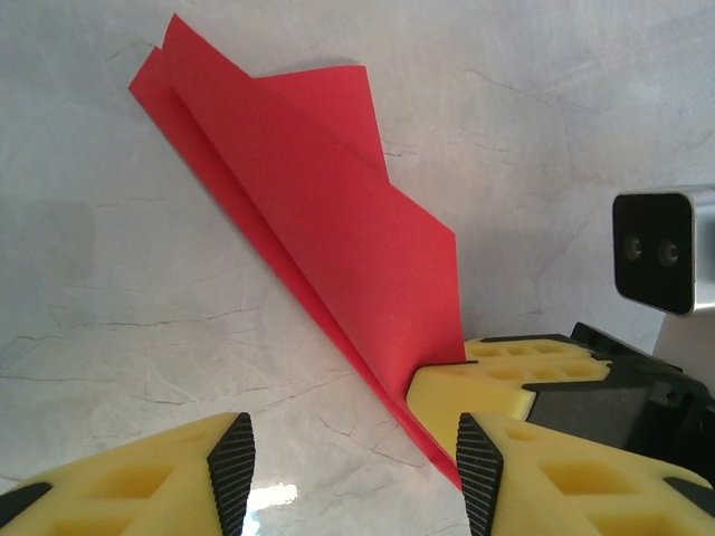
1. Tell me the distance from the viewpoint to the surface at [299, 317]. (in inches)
It's 5.9 in away.
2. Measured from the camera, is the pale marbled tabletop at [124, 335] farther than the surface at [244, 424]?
Yes.
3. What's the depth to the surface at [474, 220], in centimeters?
Maybe 19.9 cm.
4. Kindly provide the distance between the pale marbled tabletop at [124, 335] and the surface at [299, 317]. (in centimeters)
About 5.4 cm, straight-line.
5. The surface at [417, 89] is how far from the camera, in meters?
Maybe 0.175 m.
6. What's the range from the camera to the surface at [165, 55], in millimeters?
117 mm.
